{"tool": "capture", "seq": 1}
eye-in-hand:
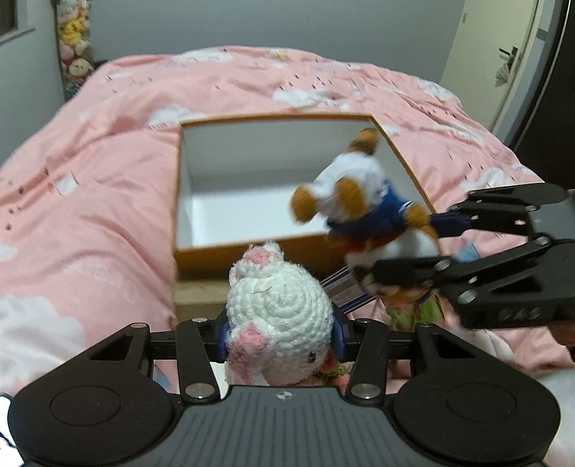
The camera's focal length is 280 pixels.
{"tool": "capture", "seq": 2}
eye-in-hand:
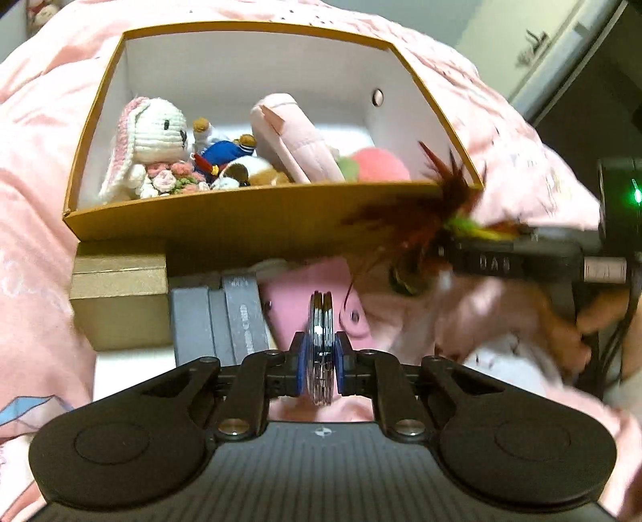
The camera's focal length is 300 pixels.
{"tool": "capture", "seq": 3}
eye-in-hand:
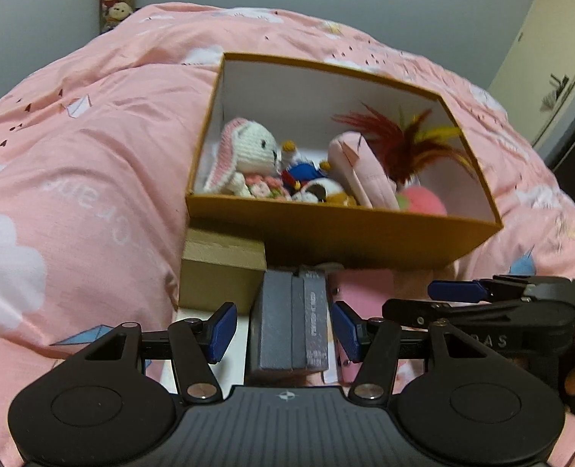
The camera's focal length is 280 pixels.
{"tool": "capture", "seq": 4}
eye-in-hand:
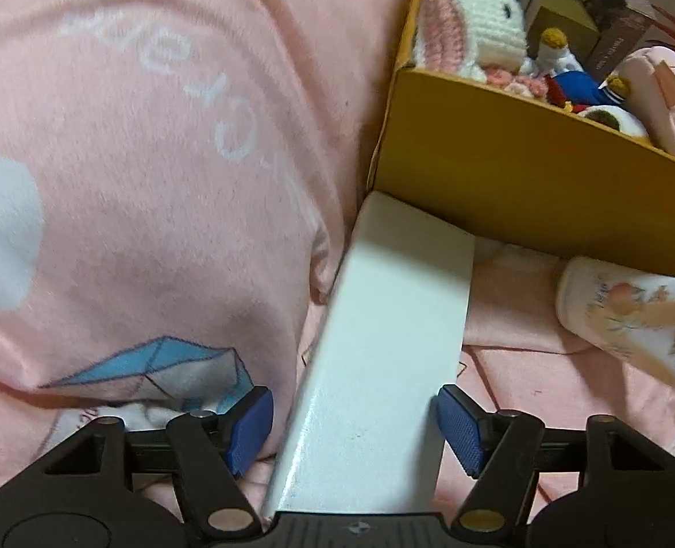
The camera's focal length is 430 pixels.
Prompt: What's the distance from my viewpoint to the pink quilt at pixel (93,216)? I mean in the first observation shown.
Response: Maybe 10.5 in.

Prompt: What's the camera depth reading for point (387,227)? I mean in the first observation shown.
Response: About 6.2 in from the camera.

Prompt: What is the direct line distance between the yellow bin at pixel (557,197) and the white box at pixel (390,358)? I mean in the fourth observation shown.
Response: roughly 3.9 in

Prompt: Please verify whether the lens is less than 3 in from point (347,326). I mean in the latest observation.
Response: No

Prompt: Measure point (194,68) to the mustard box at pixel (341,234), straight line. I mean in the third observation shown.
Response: Roughly 15.7 in.

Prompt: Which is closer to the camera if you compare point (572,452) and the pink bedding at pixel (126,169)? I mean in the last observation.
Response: Point (572,452) sits closer.

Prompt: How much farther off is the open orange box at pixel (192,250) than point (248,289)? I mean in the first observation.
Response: Just about 5.4 in.

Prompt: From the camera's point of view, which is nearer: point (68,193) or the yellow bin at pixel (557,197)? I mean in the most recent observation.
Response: Point (68,193) is closest.

